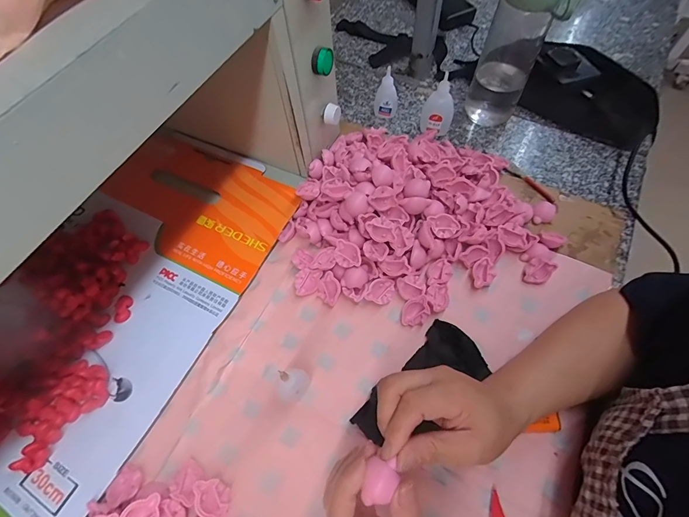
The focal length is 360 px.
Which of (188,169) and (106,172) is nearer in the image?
(106,172)

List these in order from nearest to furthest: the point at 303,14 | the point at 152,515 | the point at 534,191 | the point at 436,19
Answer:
the point at 152,515, the point at 303,14, the point at 534,191, the point at 436,19

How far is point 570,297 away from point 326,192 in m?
0.304

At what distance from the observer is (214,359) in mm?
383

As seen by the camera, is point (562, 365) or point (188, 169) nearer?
point (562, 365)

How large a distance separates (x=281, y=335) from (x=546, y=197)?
376mm

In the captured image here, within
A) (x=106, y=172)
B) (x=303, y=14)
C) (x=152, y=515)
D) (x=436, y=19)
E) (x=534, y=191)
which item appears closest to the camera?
(x=106, y=172)

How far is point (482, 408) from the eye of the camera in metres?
0.251

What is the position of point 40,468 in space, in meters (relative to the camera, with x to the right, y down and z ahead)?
(-0.279, 0.193, 0.327)

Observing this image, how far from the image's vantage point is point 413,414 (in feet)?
0.782

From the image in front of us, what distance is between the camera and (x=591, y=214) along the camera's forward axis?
449 mm

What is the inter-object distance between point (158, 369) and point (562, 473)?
0.402 m

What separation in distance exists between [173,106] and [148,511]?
0.324m

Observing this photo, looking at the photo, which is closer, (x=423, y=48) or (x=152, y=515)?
(x=152, y=515)

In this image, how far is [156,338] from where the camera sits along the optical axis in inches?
15.27

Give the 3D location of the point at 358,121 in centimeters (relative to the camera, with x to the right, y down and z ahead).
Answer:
(2.1, -21.2, 55.1)

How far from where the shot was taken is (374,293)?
0.404 m

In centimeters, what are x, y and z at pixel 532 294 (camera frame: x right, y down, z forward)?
(21.5, 4.1, 40.8)

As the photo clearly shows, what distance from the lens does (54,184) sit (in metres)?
0.196

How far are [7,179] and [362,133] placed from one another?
1.335ft

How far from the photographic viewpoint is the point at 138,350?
0.381m

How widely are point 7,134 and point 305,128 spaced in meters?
0.293

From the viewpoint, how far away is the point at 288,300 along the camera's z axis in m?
0.416
